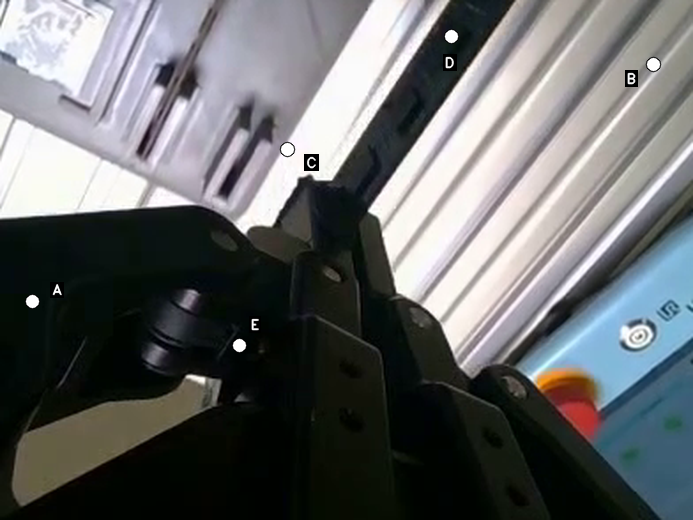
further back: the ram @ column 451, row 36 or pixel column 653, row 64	pixel column 653, row 64
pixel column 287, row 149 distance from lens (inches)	12
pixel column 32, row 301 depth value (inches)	3
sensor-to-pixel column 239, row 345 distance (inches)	4
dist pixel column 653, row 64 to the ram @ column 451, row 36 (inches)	7
